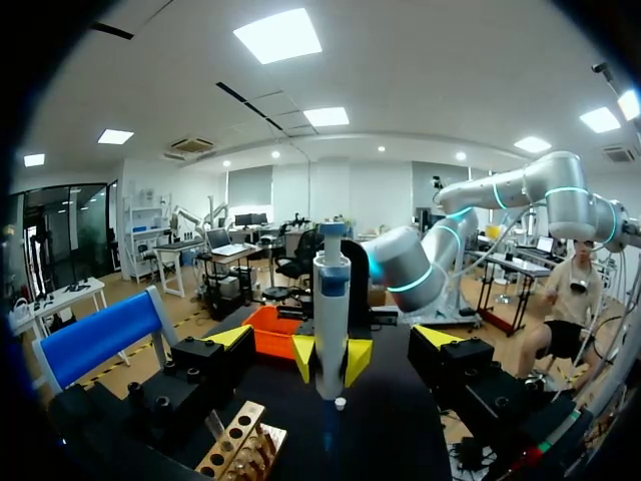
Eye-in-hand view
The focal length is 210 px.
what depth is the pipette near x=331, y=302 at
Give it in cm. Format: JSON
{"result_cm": 13.2}
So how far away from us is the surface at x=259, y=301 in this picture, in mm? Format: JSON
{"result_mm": 2620}
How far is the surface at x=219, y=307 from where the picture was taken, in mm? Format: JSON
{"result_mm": 2237}
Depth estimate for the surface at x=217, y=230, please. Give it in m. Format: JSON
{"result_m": 2.244}
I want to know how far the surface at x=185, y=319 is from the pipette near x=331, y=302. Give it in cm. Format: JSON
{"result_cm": 263.2}
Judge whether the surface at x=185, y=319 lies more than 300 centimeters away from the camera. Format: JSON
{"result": false}
